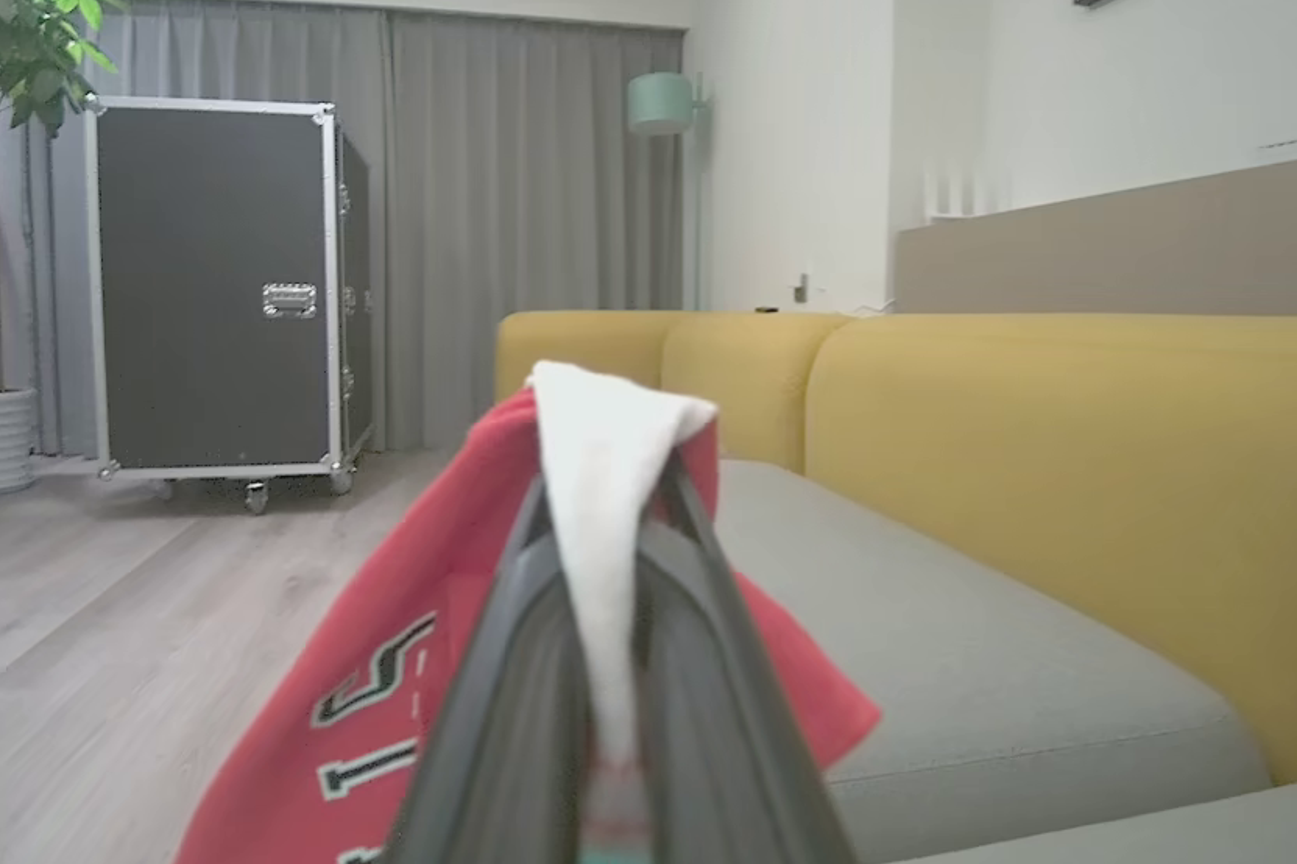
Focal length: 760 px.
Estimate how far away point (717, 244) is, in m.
3.18
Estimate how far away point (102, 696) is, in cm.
127.9
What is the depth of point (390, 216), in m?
3.42
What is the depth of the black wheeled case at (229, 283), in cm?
230.8
